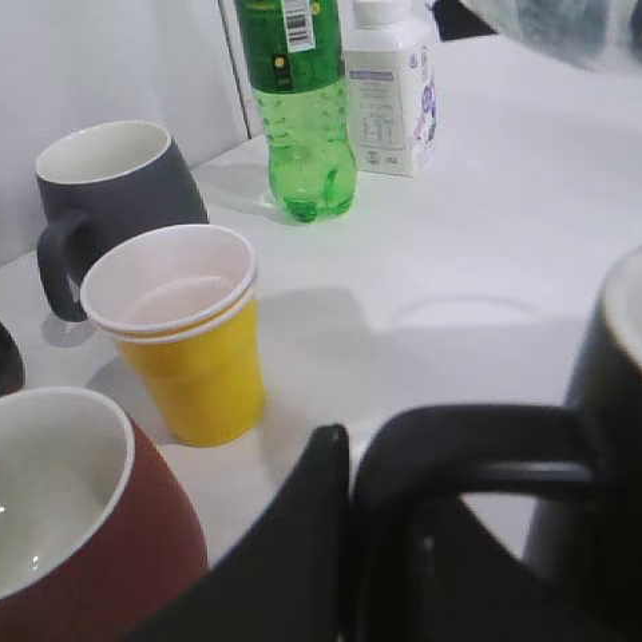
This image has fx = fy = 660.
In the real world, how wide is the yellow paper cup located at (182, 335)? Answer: 6.0 cm
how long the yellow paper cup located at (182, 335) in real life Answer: 10.1 cm
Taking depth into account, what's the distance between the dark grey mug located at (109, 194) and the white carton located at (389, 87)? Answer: 23.2 cm
